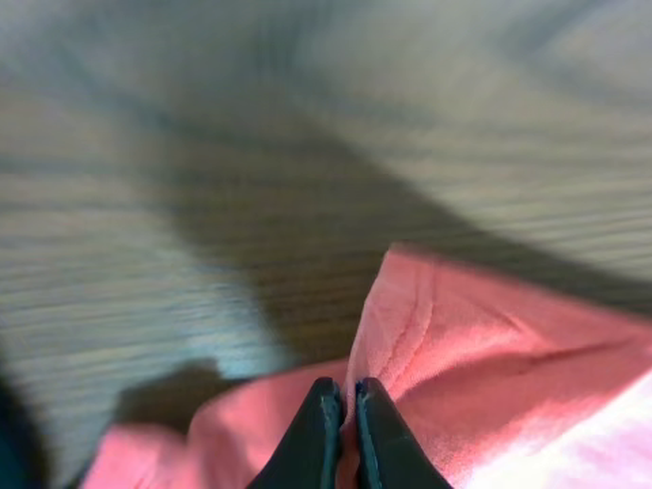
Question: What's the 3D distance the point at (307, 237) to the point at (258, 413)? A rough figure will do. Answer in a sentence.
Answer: The actual distance between the point at (307, 237) and the point at (258, 413) is close to 3 inches.

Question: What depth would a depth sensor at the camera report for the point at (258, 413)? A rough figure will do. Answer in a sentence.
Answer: Relative to the camera, the point at (258, 413) sits at a depth of 7 inches.

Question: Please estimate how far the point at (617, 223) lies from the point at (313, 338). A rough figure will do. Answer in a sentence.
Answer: Between the point at (617, 223) and the point at (313, 338), the distance is 6 inches.

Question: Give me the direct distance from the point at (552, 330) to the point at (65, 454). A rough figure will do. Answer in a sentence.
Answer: The actual distance between the point at (552, 330) and the point at (65, 454) is close to 8 inches.

